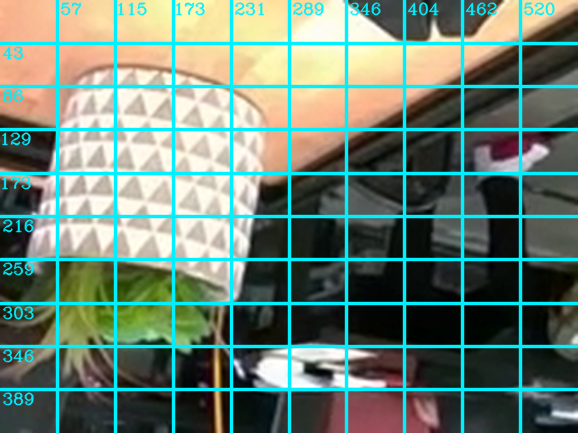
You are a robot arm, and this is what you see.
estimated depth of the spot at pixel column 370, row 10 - 3.7 in
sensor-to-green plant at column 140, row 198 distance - 24.2 in
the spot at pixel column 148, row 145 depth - 24.6 in
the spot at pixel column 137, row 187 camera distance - 24.3 in
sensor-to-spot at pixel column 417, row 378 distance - 86.5 in
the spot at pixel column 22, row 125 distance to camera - 31.4 in
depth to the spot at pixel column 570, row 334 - 132.0 in
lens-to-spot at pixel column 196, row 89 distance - 25.2 in
